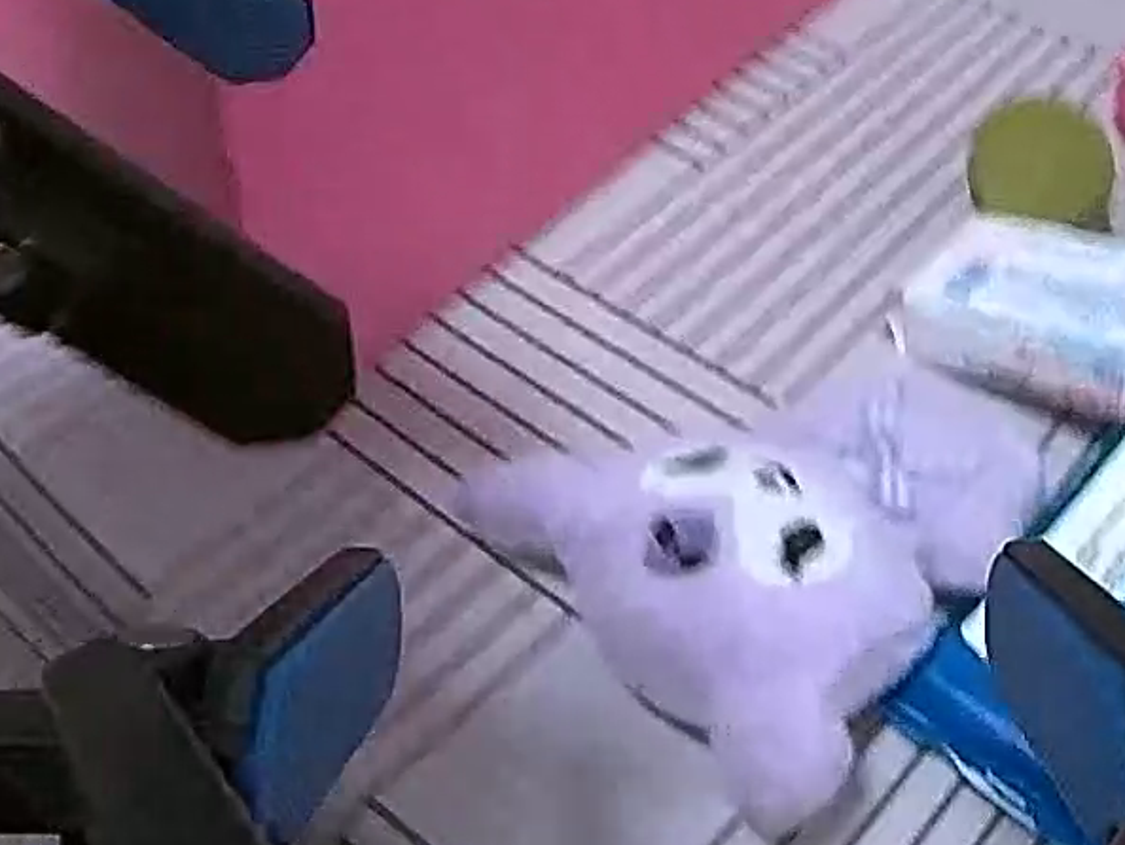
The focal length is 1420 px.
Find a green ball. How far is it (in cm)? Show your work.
Position in the image: (1040, 154)
Edge pixels: (970, 147), (1114, 171)
Apparent size = √((1114 − 970)² + (171 − 147)²) = 146 px
True size ≈ 4.0 cm
Distance = focal length × true size ÷ apparent size = 1420 × 4.0 ÷ 146 = 38.9 cm
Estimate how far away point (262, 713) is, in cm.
9.8
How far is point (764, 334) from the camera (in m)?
0.36
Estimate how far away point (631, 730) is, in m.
0.27
